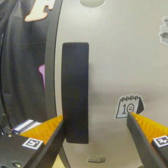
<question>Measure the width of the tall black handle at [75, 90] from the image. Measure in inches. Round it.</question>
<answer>Approximately 1 in.</answer>
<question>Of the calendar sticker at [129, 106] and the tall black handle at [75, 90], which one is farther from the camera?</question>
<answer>The calendar sticker.</answer>
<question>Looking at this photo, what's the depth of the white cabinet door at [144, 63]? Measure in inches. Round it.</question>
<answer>Roughly 6 in.</answer>
